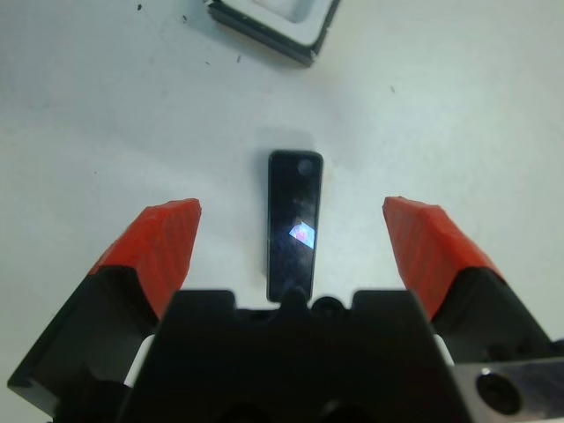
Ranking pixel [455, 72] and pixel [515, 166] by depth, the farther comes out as pixel [515, 166].
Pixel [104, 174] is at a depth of 13.9 cm.
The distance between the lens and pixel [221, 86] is 12.7 cm.
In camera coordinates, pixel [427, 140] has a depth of 14.3 cm.
